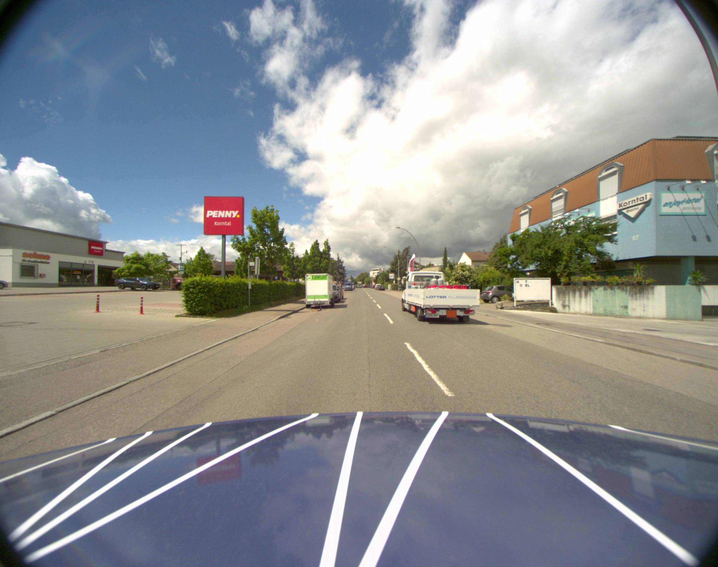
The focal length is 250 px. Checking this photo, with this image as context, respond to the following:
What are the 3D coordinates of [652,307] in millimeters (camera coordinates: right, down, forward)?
(18635, 1359, 16092)

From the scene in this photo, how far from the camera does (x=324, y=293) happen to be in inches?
654

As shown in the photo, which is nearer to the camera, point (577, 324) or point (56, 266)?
point (577, 324)

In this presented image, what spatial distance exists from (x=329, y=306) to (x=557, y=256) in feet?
55.7

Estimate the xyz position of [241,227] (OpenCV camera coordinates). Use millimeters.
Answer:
(-6174, -3067, 13080)

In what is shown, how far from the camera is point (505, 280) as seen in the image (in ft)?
89.9

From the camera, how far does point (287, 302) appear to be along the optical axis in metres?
21.5

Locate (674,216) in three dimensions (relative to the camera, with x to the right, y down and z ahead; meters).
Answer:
(19.89, -4.44, 16.00)

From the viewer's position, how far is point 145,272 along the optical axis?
27.5m

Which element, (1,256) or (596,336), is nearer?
(596,336)

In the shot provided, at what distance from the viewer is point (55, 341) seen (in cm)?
673

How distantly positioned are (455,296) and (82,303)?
2087 cm

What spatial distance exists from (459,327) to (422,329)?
1542mm

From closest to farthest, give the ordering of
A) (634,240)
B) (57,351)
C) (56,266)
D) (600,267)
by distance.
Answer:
(57,351) < (634,240) < (600,267) < (56,266)

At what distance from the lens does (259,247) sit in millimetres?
19470

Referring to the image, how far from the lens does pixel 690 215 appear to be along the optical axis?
16.0 meters

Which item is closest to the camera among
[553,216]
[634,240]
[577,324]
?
[577,324]

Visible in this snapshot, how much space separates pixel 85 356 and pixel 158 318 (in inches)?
223

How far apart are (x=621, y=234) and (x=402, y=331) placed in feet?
66.1

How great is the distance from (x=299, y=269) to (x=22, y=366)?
23.0 metres

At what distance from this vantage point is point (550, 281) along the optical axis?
16257mm

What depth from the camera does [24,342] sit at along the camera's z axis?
21.4ft

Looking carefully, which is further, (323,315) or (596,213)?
(596,213)
